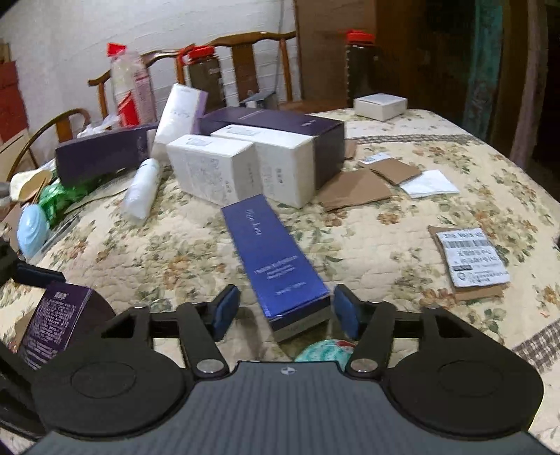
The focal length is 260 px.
- whether the point at column 118, row 72 is farther from the viewer than the shipping label seen at column 472, row 262
Write 1 for yes and 0 for no.
- 1
- Estimate the extra distance from the camera to the point at column 107, row 120 compared with the long blue box seen at column 276, row 255. (in inches) Use a full sentence.
- The extra depth of the point at column 107, row 120 over the long blue box seen at column 276, row 255 is 11.2 in.
- Camera-to-long purple box seen at column 280, row 122 range, in inches? Use a full sentence.
- Along the camera's viewing axis, the long purple box seen at column 280, row 122 is 10.0 in out.
- From this vantage point, how far off is the floral tablecloth seen at column 384, row 223, in inches? Use a full sentence.
- From where the picture was taken, the floral tablecloth seen at column 384, row 223 is about 8.4 in away.
- Please report the distance between the lens and the white bottle seen at column 141, row 190. (in inches) Use a full sentence.
- The white bottle seen at column 141, row 190 sits 9.8 in from the camera.
